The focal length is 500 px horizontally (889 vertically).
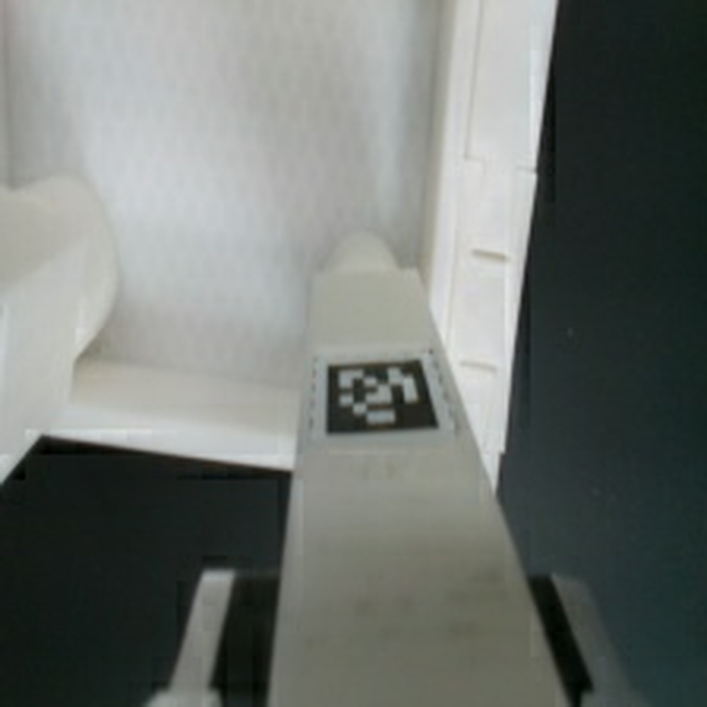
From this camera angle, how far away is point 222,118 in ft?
0.557

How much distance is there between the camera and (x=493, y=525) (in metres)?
0.070

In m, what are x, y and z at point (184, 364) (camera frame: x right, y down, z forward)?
(-0.064, 0.003, 0.184)

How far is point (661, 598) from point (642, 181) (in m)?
0.099

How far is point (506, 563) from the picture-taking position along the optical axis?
0.066 m

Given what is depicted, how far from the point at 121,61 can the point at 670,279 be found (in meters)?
0.198

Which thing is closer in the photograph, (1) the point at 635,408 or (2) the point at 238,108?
(2) the point at 238,108

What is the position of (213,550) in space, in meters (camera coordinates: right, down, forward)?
(-0.058, 0.045, 0.198)

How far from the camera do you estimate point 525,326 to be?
7.30 inches

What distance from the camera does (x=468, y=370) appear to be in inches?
6.21

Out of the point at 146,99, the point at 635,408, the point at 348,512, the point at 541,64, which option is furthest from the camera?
the point at 635,408

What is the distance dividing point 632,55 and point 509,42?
0.058m

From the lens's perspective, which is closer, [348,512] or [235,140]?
[348,512]

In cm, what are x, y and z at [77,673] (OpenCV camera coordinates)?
(-11.6, 7.6, 20.6)

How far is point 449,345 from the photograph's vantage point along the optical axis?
157 millimetres

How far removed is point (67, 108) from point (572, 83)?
6.74 inches

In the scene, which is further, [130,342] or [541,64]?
[130,342]

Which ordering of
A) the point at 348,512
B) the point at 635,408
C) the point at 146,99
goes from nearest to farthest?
the point at 348,512 → the point at 146,99 → the point at 635,408

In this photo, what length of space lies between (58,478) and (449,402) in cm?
16.7

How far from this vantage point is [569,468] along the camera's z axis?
195 mm

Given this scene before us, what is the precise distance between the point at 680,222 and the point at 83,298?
203 millimetres

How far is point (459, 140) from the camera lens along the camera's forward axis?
0.481 ft

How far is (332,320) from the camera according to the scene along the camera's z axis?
0.377 feet
